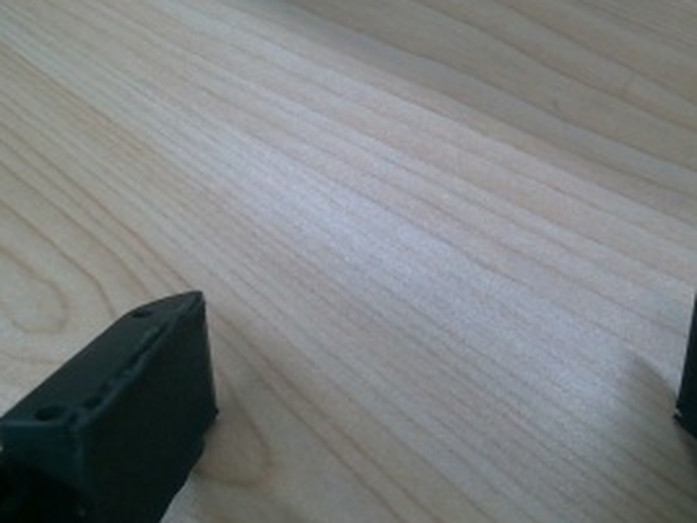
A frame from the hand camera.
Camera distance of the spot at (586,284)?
10.7 cm

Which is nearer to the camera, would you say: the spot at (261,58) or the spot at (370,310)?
the spot at (370,310)

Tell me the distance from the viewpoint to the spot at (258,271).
11.4 cm

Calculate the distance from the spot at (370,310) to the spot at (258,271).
2.4 cm

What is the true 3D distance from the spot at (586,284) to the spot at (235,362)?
6.9 cm

